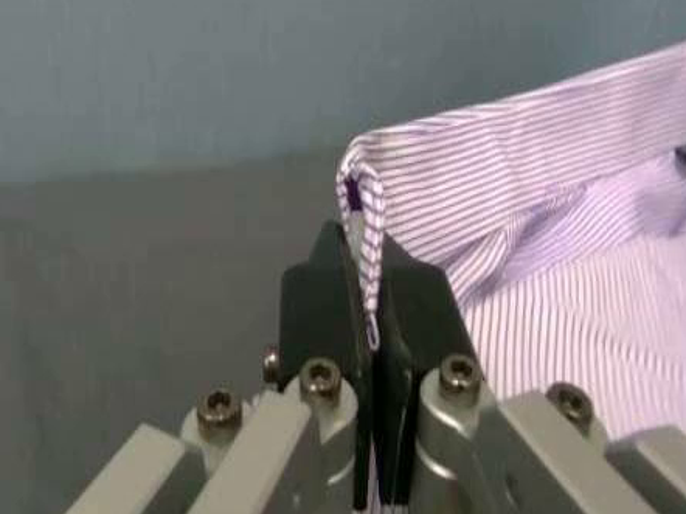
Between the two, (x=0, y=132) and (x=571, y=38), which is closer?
(x=0, y=132)

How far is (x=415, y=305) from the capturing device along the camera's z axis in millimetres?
113

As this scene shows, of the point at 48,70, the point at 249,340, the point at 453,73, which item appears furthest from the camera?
the point at 453,73

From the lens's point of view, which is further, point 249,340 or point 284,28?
point 284,28

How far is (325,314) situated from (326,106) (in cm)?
43.1

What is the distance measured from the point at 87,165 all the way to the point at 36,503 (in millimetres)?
315

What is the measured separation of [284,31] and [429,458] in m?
0.425

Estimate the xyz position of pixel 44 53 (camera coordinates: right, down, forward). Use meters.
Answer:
(-0.251, -0.128, 0.403)

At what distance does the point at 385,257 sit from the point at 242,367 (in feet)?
0.529

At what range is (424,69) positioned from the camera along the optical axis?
0.553 metres

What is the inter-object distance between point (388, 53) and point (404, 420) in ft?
1.520

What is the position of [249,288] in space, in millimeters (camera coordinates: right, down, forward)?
(-60, 15, 316)

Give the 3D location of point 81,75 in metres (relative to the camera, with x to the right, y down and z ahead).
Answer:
(-0.228, -0.119, 0.420)

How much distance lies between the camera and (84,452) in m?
0.211

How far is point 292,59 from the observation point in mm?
488

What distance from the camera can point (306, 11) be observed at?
472 mm

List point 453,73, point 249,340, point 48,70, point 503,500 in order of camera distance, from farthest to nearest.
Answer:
point 453,73
point 48,70
point 249,340
point 503,500

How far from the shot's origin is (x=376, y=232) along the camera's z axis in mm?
134

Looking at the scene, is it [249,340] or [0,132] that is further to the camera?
[0,132]

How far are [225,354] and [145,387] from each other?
0.046 metres

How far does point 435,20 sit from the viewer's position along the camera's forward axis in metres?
0.533

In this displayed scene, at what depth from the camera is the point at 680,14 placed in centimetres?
60.3

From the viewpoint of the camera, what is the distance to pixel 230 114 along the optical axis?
487mm
